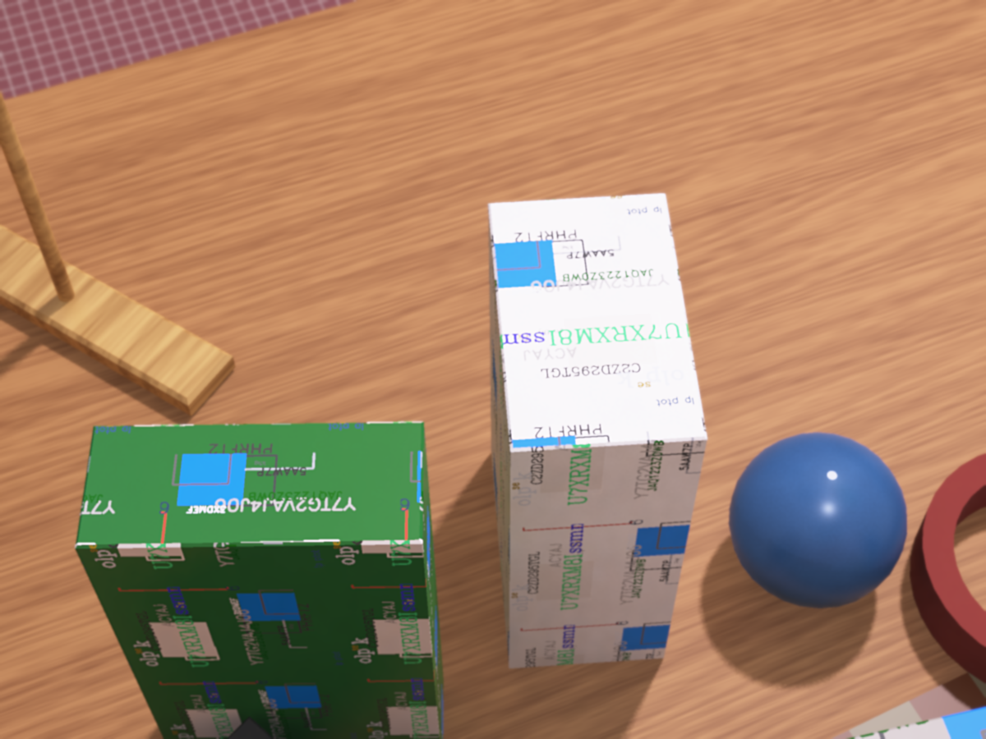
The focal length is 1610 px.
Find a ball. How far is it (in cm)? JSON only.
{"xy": [817, 520], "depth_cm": 58.0}
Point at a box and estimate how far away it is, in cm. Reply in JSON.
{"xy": [590, 426], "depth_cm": 48.7}
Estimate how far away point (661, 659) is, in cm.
61.7
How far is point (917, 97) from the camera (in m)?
0.782
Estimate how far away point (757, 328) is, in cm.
70.4
